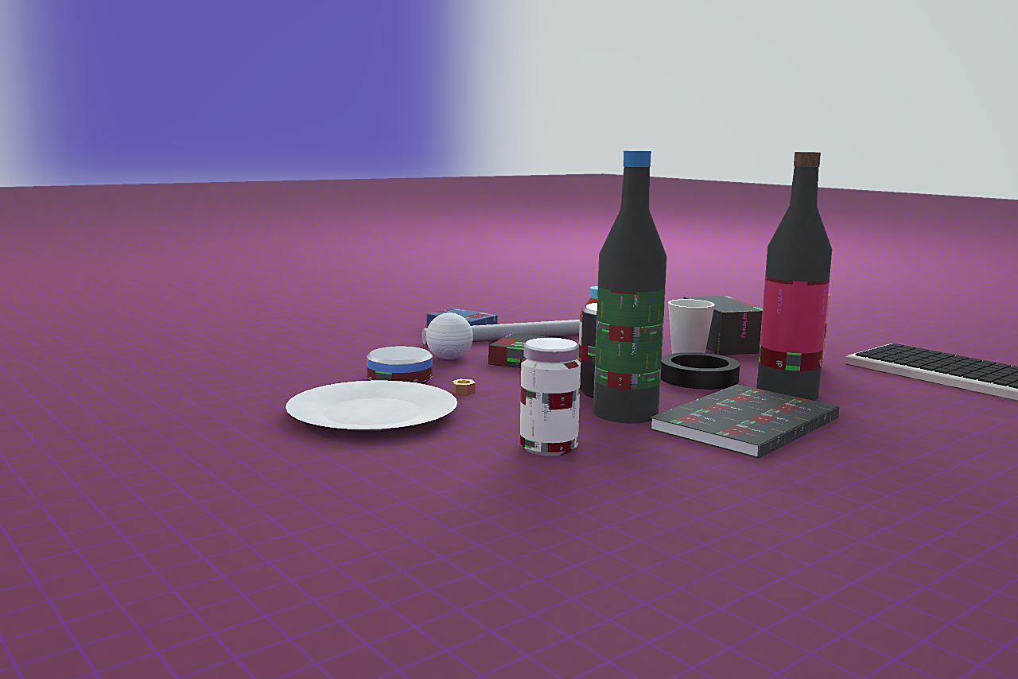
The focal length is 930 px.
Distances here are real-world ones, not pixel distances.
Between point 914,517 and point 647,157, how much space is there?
455 mm

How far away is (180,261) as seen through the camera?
2.246 metres

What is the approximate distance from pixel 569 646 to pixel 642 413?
483mm

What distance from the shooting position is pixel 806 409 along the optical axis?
105.8 cm

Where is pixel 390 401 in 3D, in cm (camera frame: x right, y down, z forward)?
(-14.1, 7.4, 109.9)

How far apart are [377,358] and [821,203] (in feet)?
12.347

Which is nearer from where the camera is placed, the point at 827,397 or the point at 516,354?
the point at 827,397

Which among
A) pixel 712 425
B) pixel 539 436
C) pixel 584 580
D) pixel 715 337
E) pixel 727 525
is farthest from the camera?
pixel 715 337

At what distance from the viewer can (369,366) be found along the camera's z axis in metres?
1.190

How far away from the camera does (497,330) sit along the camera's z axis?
1432mm

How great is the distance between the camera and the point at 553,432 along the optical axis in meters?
0.924

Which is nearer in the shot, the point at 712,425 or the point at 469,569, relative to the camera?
the point at 469,569

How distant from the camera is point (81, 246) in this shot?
2.480 meters

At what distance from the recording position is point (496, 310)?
5.548 ft

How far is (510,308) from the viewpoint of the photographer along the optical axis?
1708 mm

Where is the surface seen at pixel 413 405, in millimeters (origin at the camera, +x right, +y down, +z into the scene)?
(-112, 77, 1088)

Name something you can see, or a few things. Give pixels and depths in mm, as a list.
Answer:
- can (399,364): 1169 mm

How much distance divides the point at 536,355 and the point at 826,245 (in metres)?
0.422
